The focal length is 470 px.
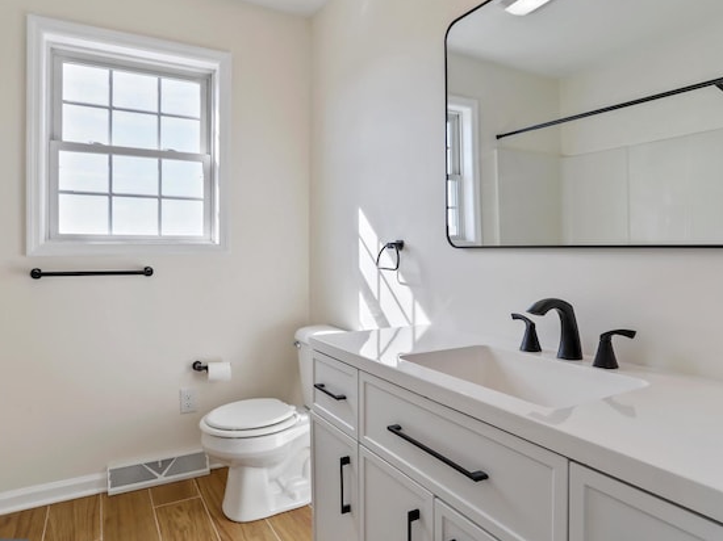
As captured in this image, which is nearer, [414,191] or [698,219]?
[698,219]

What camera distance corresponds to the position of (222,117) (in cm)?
253

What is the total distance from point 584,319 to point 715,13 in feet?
2.54

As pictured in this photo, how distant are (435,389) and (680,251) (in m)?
0.66

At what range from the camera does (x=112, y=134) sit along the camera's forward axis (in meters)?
2.39

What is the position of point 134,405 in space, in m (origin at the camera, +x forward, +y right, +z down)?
(2.38, -1.16, 0.68)

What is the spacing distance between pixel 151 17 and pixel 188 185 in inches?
34.2

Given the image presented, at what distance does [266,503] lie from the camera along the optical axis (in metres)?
2.10

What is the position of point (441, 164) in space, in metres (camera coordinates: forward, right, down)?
(1.78, 0.30, -0.40)

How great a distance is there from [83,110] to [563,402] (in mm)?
2496

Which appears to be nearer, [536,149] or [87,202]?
[536,149]

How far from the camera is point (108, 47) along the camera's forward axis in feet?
7.49

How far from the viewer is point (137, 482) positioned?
7.62 ft

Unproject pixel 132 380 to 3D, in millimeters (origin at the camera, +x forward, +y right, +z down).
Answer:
(2366, -1166, 556)

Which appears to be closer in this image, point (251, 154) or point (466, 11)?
point (466, 11)

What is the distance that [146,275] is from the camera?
7.73ft

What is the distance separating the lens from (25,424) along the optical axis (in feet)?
7.04

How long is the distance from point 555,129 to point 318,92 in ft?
5.44

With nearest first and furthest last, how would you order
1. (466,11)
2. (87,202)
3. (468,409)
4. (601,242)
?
(468,409) → (601,242) → (466,11) → (87,202)

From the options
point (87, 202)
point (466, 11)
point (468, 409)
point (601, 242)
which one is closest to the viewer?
point (468, 409)

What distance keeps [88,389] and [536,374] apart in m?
2.08

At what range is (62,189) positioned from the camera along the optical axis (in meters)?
2.27

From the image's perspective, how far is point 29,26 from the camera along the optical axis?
207 centimetres
